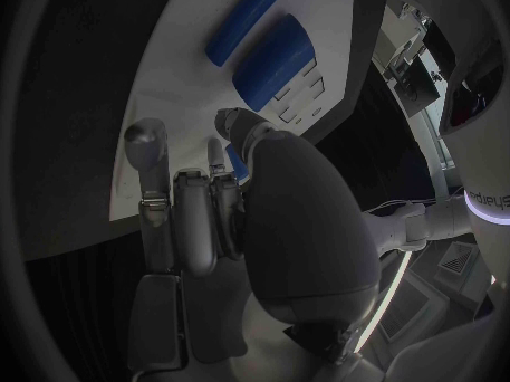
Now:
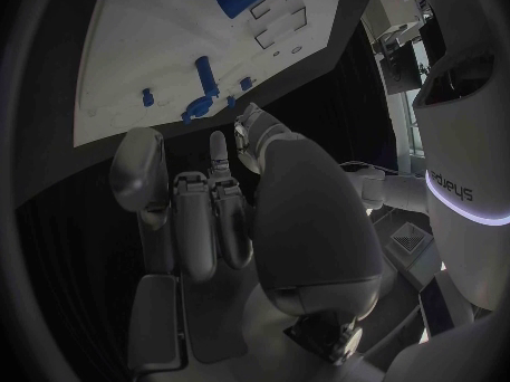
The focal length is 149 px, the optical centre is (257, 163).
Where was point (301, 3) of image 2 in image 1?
[318, 75]
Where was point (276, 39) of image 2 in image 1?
[297, 111]
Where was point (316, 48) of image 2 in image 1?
[334, 103]
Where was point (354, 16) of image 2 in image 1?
[365, 61]
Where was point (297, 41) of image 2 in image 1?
[316, 105]
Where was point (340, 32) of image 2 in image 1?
[355, 81]
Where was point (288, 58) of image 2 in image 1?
[309, 121]
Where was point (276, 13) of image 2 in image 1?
[296, 90]
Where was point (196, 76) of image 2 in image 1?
[227, 158]
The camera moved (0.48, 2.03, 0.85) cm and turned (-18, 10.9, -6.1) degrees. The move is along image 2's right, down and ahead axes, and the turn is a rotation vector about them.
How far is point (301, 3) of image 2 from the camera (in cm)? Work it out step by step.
Same point in image 1: (318, 75)
Lens distortion: too large to triangulate
Estimated depth ≈ 12.8 cm
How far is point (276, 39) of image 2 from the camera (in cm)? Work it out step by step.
Same point in image 1: (297, 111)
Lens distortion: too large to triangulate
Estimated depth ≈ 18.2 cm
